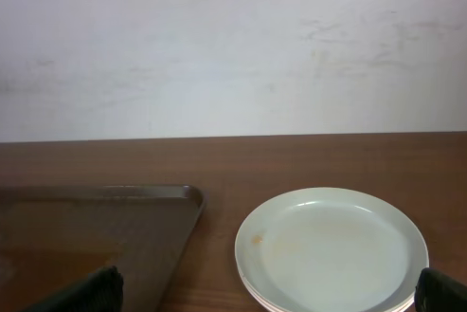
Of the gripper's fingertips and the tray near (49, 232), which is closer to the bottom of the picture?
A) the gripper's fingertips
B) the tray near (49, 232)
A
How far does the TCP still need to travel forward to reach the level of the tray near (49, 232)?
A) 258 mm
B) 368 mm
A
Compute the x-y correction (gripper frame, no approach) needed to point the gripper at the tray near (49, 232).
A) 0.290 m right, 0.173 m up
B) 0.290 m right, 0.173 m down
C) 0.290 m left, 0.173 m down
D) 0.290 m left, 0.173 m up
C
